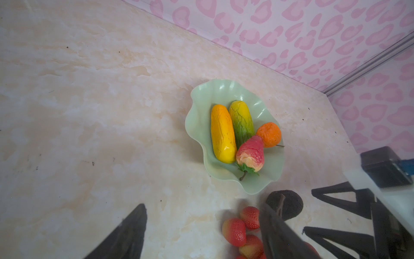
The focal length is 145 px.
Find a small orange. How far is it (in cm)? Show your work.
Position in the image: (268, 134)
Opposite edges: (263, 125), (276, 144)
Span in the image = sqrt((276 - 263)^2 + (144 - 125)^2) = 23 px
True span: about 4.6 cm
Depth = focal length * true span / span in the image = 145 * 4.6 / 23 = 29.0 cm
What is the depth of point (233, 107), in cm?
33.1
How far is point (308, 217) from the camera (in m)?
0.34
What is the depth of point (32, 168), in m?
0.19
